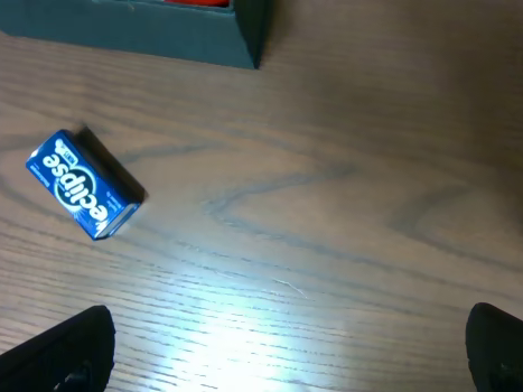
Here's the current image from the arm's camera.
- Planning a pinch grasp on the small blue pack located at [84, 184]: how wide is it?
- 3.8 cm
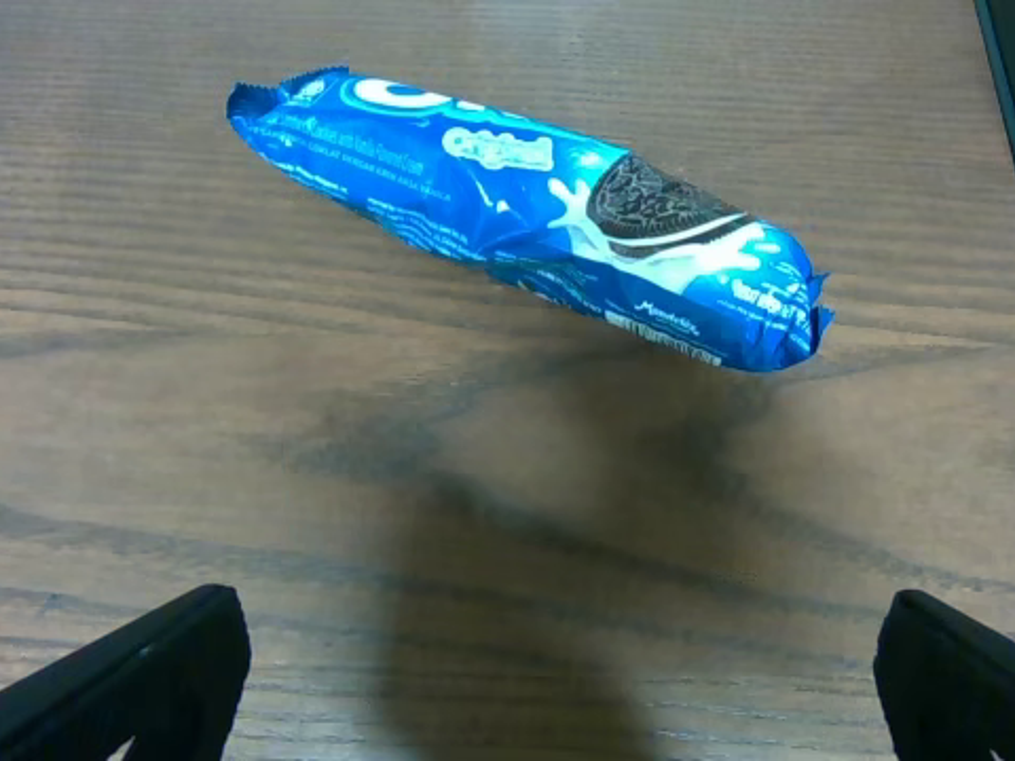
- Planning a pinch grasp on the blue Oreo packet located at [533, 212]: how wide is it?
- 4.6 cm
